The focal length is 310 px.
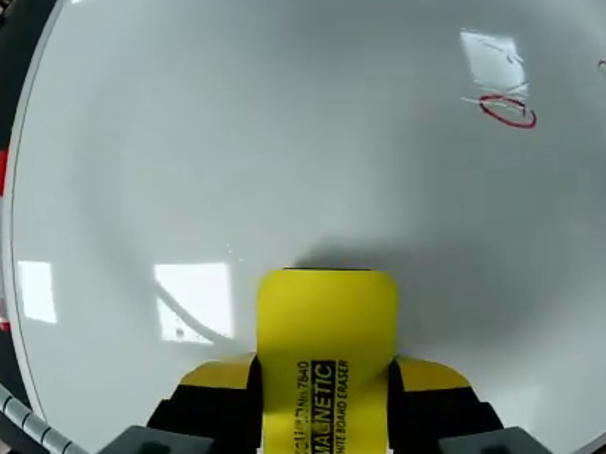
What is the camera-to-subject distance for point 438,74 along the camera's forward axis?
0.480 ft

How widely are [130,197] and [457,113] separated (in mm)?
183

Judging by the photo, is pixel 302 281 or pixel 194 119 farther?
pixel 194 119

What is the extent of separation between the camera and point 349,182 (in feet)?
0.48

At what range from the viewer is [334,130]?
0.485 feet

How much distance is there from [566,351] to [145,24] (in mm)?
352

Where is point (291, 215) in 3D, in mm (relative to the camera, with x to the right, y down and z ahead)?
(-5, -6, 147)

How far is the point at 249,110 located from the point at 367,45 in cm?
7.5

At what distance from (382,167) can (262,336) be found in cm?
9.6

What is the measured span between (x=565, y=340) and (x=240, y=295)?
0.648 feet

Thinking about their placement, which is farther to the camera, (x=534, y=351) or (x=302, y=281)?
(x=534, y=351)

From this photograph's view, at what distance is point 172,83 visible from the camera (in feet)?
0.51

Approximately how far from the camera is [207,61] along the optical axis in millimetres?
154

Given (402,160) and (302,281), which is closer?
(302,281)

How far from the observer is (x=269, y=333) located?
9.6 centimetres

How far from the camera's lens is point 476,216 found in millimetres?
141

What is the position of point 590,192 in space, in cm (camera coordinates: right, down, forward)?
(18.5, -2.2, 13.6)

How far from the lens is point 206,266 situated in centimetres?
14.9

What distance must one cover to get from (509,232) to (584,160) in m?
0.09

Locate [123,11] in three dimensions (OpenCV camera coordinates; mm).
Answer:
(-139, -160, 163)

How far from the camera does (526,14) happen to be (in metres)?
0.14
